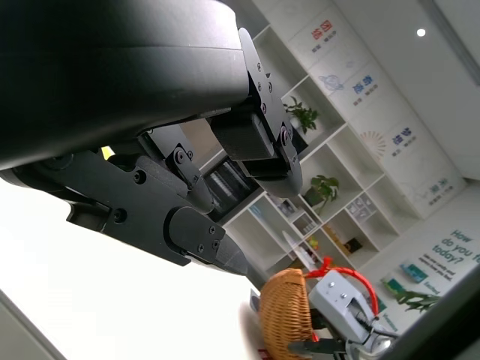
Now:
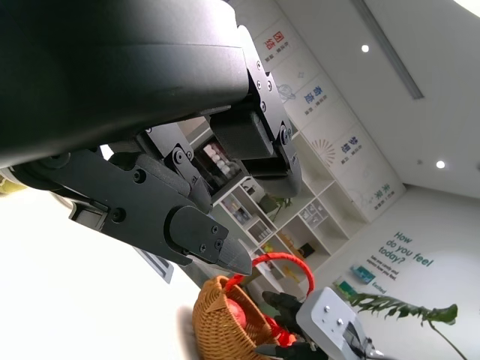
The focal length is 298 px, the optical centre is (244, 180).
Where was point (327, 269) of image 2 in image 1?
[374, 266]
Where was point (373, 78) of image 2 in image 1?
[430, 64]
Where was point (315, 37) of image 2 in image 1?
[365, 24]
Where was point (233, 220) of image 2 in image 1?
[278, 212]
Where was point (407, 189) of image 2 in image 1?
[468, 184]
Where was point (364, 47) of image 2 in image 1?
[419, 31]
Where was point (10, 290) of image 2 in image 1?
[91, 256]
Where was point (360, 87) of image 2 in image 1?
[415, 74]
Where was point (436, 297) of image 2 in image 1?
out of view
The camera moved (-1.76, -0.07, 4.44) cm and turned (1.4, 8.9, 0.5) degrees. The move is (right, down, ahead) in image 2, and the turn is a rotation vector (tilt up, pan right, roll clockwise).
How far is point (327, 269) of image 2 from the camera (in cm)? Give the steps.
In image 1: (374, 266)
Lens distortion: small
Without the rotation = (374, 266) rotated by (-1.4, -8.9, -0.5) degrees = (323, 268)
Disparity in x = 323 - 327 = -4 px, too small to triangulate
Estimated depth ≈ 368.2 cm
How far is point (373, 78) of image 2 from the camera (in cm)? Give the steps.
In image 1: (430, 64)
Lens distortion: small
Without the rotation = (430, 64) rotated by (-1.4, -8.9, -0.5) degrees = (369, 80)
Disparity in x = 369 - 373 = -4 px, too small to triangulate
Estimated depth ≈ 289.2 cm
